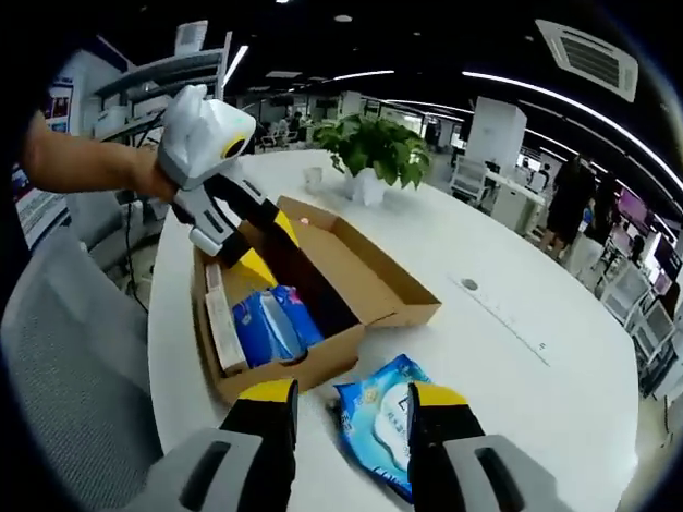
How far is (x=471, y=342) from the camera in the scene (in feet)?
1.022

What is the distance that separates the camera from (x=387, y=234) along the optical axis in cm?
58.5

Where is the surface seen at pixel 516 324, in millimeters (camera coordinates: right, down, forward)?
(351, 130, 348)

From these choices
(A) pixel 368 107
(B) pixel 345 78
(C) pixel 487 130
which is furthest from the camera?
(A) pixel 368 107

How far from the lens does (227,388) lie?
155 mm

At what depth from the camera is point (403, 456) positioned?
0.498ft

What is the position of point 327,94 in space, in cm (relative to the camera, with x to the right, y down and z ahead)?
(-45.8, -466.0, 540.9)

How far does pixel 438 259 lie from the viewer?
51.0 cm

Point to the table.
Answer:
(560, 419)

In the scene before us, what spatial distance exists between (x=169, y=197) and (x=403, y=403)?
0.309 m

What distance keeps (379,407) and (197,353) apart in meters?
0.247

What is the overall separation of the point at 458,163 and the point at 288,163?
264.4 cm

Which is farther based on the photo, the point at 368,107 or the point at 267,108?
the point at 368,107

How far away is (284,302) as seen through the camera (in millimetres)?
290

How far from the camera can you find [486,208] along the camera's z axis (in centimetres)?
278.1

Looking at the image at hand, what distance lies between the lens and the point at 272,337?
0.228 metres

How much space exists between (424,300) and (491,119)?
573.7 centimetres

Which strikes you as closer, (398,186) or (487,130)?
(398,186)
